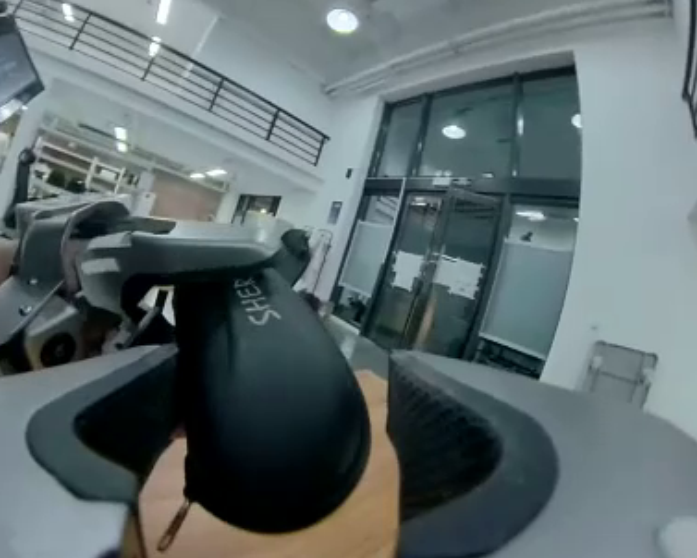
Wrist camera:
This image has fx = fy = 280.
the spot at pixel 143,122-the spot at pixel 269,61 closer to camera:
the spot at pixel 143,122
range to the spot at pixel 305,257:
170 centimetres
proximity winner the spot at pixel 403,0 vs the spot at pixel 389,150:
the spot at pixel 403,0
the spot at pixel 352,268 depth estimate:
462 centimetres
3D distance between the spot at pixel 143,122 and the spot at pixel 403,342:
482 centimetres
